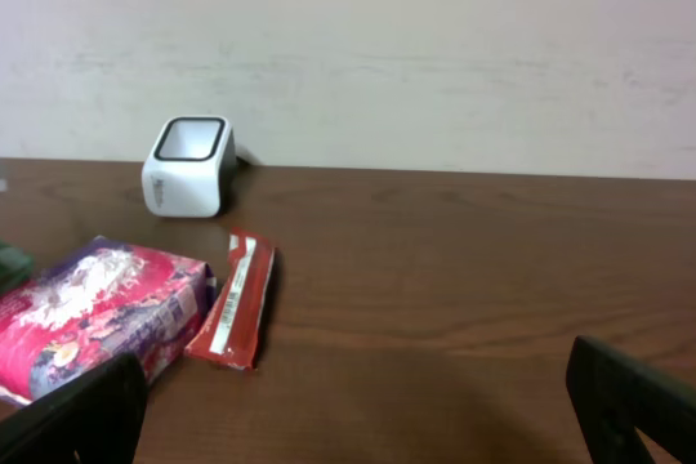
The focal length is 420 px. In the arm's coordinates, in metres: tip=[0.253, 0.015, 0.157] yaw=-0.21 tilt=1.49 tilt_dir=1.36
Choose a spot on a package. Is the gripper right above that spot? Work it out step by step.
Package: pixel (123, 300)
Spot straight below the gripper: below the picture
Error right in the picture ≈ -0.150 m
Error up in the picture ≈ 0.154 m
Picture right, in the arm's axes = (cos(yaw), sin(yaw)) = (cos(-0.21), sin(-0.21)) = (0.978, -0.208)
Picture up, in the arm's axes = (-sin(yaw), cos(yaw)) = (0.208, 0.978)
Move = error right * picture right + error up * picture up = -0.150 * (0.978, -0.208) + 0.154 * (0.208, 0.978) = (-0.115, 0.182) m
Target = tip + move = (0.253, 0.015) + (-0.115, 0.182) = (0.138, 0.197) m
Distance to move = sqrt((-0.115)^2 + 0.182^2) = 0.215 m
Lined up (within 0.02 m)? 0.215 >= 0.02, so no
